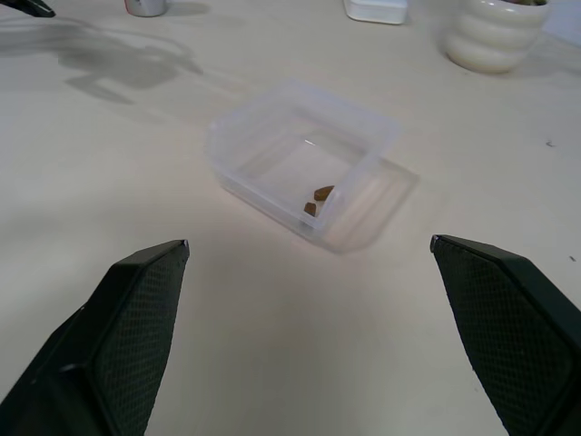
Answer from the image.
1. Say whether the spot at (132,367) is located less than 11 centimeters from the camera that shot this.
Yes.
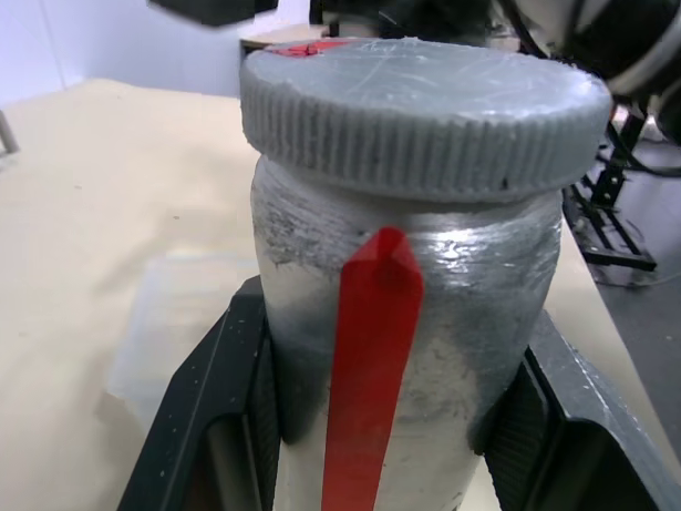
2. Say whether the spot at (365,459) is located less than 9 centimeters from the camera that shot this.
Yes.
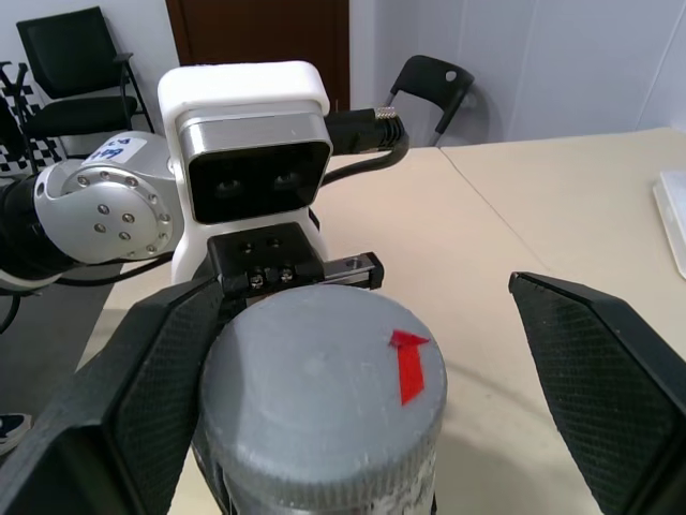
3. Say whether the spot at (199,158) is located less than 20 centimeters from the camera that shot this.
Yes.
